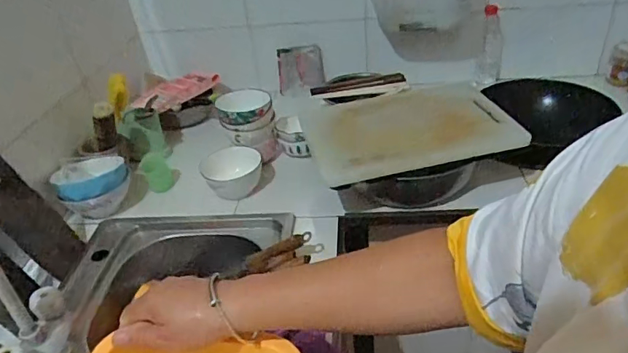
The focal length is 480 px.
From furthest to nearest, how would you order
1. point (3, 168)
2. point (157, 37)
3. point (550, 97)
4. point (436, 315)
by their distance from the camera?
1. point (157, 37)
2. point (550, 97)
3. point (3, 168)
4. point (436, 315)

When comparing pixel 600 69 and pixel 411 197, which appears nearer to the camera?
pixel 411 197

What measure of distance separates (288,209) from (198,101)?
0.511 metres

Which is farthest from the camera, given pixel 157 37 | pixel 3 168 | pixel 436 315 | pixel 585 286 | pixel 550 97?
pixel 157 37

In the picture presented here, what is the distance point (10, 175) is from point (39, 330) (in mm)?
273

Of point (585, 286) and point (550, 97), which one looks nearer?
point (585, 286)

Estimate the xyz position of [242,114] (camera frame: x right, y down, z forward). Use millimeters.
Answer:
(-151, -131, 1025)

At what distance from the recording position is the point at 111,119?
1092 millimetres

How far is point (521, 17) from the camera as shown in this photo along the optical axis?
126.1 cm

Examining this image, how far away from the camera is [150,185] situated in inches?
42.72

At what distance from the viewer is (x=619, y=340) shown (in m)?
0.229

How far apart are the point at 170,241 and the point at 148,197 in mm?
152

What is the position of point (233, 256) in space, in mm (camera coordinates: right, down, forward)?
(-161, 160, 978)

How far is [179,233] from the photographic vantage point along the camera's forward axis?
3.220 ft

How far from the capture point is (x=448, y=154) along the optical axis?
0.838 metres

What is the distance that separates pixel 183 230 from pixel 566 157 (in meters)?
0.797

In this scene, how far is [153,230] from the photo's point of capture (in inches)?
38.96

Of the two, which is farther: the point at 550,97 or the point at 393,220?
the point at 550,97

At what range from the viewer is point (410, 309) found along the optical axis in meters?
0.426

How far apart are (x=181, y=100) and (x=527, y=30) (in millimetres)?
961

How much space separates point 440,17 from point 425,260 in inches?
37.64

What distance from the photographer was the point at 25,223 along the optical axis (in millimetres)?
852

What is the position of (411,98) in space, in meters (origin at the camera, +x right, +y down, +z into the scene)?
(0.217, -0.172, 1.055)
